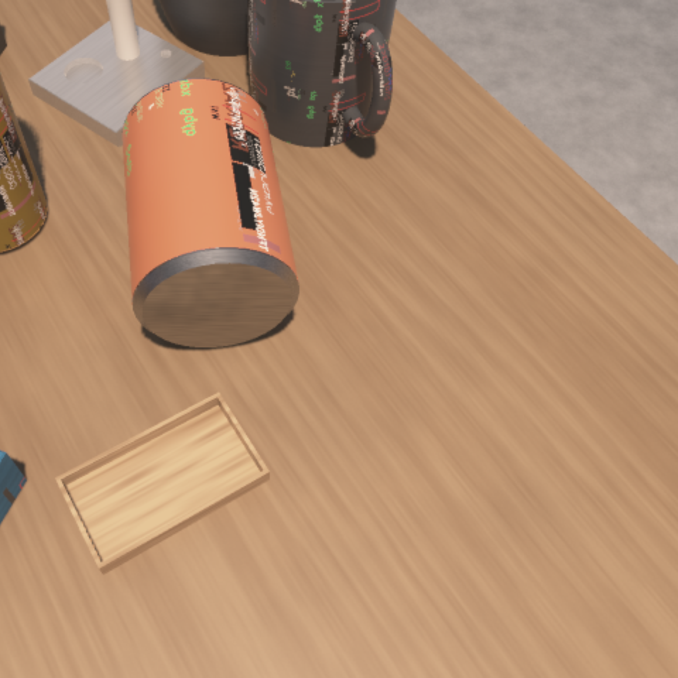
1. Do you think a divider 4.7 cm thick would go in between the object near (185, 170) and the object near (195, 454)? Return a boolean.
false
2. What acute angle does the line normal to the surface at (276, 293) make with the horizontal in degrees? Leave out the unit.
0
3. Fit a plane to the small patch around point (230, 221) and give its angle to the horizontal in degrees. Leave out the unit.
15
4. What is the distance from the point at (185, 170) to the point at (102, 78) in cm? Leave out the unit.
15.7
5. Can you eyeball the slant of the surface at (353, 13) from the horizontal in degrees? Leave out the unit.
90
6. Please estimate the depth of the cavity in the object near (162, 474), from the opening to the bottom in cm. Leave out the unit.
0.8
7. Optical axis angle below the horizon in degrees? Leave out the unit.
58
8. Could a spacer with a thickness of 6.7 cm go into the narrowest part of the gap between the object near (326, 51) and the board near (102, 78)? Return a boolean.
false
